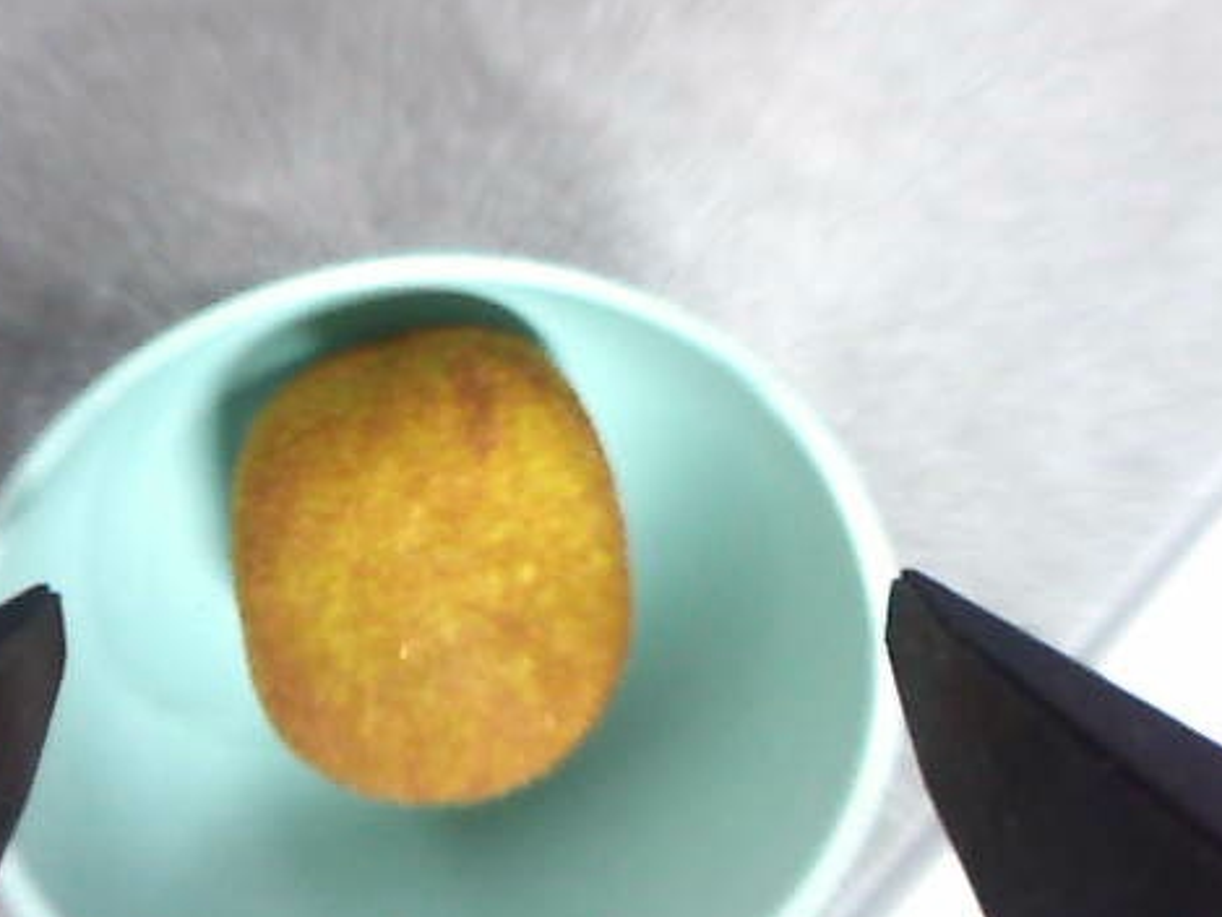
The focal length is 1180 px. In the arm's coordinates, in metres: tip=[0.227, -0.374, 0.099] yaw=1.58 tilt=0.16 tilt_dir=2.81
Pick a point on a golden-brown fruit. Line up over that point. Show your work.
Golden-brown fruit: pixel (431, 569)
Going straight down, the gripper lands at: (475, 501)
Offset right in the picture ≈ -0.006 m
Offset up in the picture ≈ -0.009 m
Picture right, in the arm's axes = (cos(yaw), sin(yaw)) = (cos(1.58), sin(1.58)) = (-0.009, 1.000)
Picture up, in the arm's axes = (-sin(yaw), cos(yaw)) = (-1.000, -0.009)
Move = offset right · picture right + offset up · picture up = -0.006 · (-0.009, 1.000) + (-0.009) · (-1.000, -0.009) = (0.009, -0.006) m
New position = tip + move = (0.227, -0.374) + (0.009, -0.006) = (0.236, -0.380) m
Length of the move = √(0.009² + (-0.006)²) = 0.011 m
Lined up already (within 0.02 m)? 0.011 < 0.02, so yes
